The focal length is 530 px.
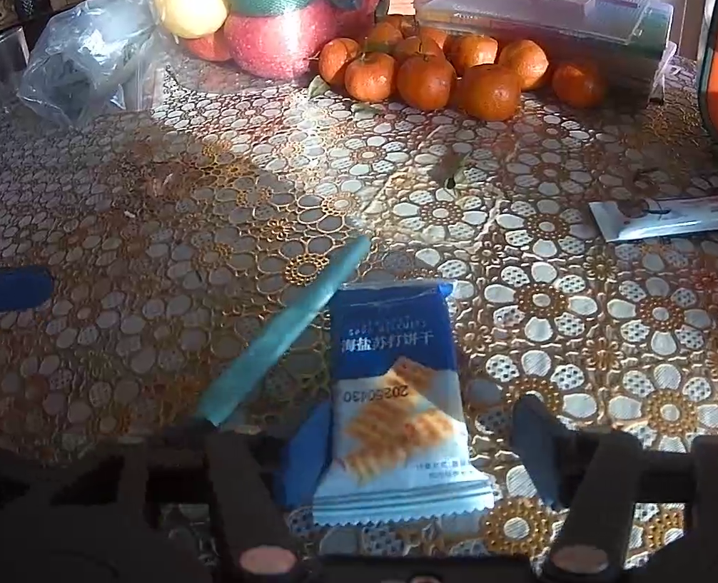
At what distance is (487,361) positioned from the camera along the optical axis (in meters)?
0.181

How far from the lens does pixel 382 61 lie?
1.035 ft

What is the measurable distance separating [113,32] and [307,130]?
201 mm

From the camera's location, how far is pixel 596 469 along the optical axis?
0.077 meters

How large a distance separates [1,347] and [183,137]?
182 millimetres

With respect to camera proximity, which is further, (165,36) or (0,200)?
(165,36)

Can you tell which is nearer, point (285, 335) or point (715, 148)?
point (285, 335)

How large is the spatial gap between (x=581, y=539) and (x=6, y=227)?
35.4 centimetres

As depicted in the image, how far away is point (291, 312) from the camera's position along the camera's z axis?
18.6 centimetres

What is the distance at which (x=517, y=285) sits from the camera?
20.4 centimetres

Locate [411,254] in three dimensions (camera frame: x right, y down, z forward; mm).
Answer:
(22, -16, 225)

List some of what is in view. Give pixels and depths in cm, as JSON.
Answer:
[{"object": "white tube", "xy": [699, 215], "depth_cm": 20.6}, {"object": "pen", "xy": [285, 335], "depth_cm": 18.1}, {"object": "cracker packet", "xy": [400, 402], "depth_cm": 15.1}]

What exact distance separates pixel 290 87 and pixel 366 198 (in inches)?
6.20

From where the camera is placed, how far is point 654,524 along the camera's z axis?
0.420 feet

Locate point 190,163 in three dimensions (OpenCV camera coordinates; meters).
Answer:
(-0.103, -0.076, 0.304)

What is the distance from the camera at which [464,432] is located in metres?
0.147

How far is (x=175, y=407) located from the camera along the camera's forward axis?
18.3 cm

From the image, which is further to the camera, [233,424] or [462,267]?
[462,267]
